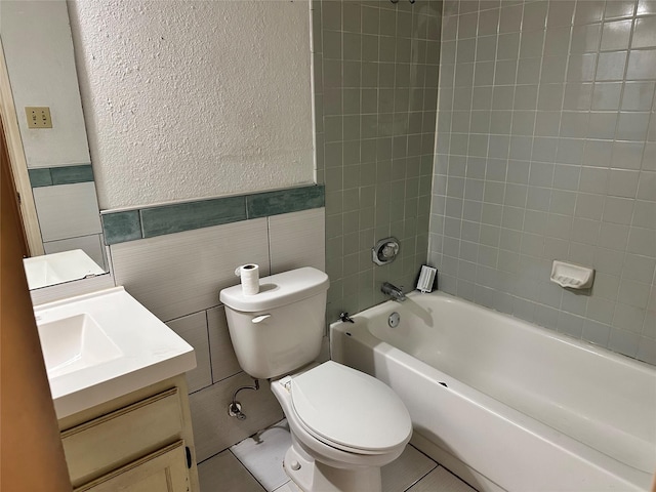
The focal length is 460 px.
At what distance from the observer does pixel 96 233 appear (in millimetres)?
1408

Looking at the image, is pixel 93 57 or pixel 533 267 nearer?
pixel 93 57

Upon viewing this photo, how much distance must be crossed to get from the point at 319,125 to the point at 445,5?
92cm

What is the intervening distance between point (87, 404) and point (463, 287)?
1.86 m

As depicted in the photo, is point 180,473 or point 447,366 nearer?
point 180,473

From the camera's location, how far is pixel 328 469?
1.59 meters

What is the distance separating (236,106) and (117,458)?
114cm

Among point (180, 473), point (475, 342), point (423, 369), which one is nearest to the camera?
point (180, 473)

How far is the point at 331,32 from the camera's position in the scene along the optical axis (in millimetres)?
1788

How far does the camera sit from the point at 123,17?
4.36 ft

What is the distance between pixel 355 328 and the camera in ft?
6.89

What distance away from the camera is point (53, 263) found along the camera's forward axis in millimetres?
1353

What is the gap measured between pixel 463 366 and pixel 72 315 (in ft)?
5.79

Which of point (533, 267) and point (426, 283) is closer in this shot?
point (533, 267)

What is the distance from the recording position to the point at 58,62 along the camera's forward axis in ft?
4.11

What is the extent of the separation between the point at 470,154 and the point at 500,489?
143 cm

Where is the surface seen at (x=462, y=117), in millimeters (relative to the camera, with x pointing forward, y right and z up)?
(2201, 648, 618)

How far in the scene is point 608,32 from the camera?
1.68 meters

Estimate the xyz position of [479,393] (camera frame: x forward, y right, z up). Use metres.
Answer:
(1.66, 0.55, -0.53)

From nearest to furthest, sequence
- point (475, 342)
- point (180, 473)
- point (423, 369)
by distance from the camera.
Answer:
point (180, 473), point (423, 369), point (475, 342)

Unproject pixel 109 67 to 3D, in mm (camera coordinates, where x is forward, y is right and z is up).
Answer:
(1337, -639, 522)

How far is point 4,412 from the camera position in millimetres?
247

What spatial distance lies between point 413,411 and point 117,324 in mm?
1188
